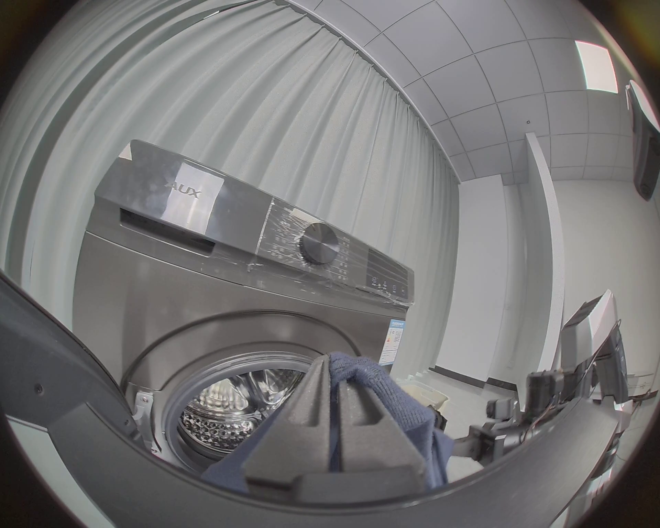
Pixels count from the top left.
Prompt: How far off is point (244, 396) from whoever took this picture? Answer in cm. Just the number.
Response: 46.0

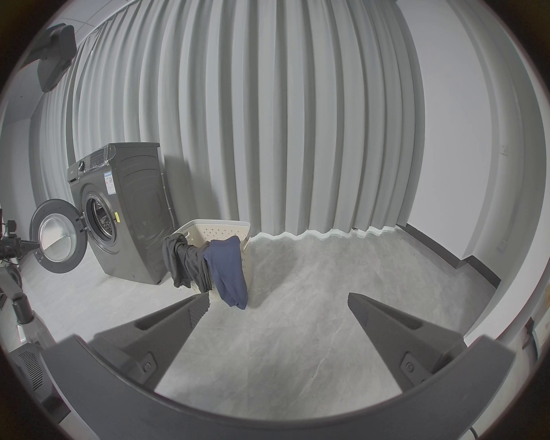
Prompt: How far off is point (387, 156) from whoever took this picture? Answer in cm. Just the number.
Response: 101.0

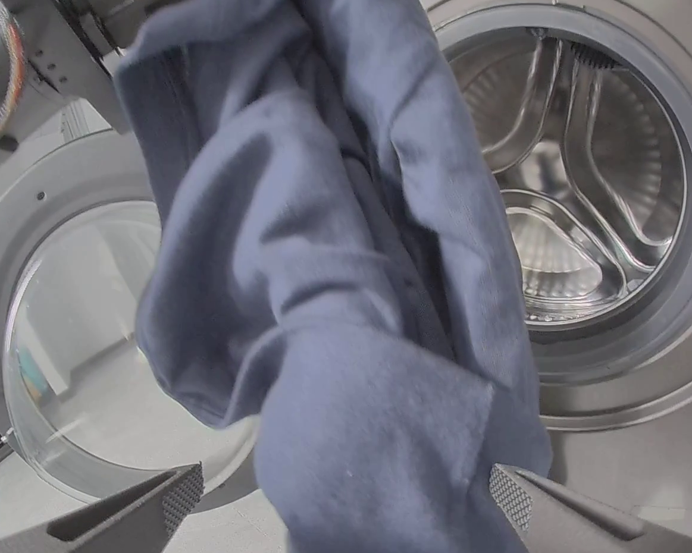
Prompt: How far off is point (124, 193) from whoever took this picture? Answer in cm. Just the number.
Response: 25.5

